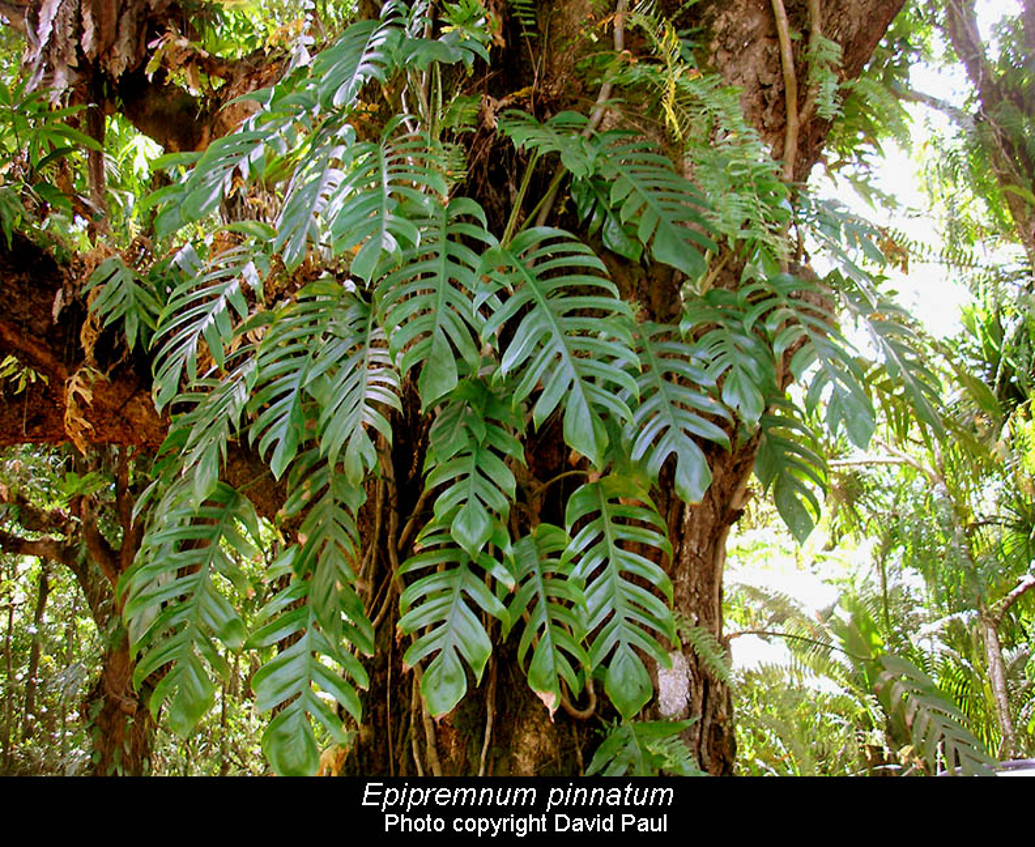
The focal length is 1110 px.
(1) the camera and the point at <739, 63> more than 2 m apart? (yes/no)
Solution: yes
(2) Which is closer to where the photo was taken from, the green leaf at <188, 600> or the point at <765, 42>?
Solution: Going with the green leaf at <188, 600>.
(3) For the log: distance between the leaf stem at <519, 200> and the hanging root at <488, 718> (meters)? A rough figure will do.
Solution: About 1.1 m.
(4) What's the range from the camera to the hanging root at <488, 718> (meters)? A rough figure will do.
Solution: It's 2.3 m away.
(5) The leaf stem at <519, 200> is how far from the camera (meters)? A rough figure will do.
Solution: 2.4 m, roughly.
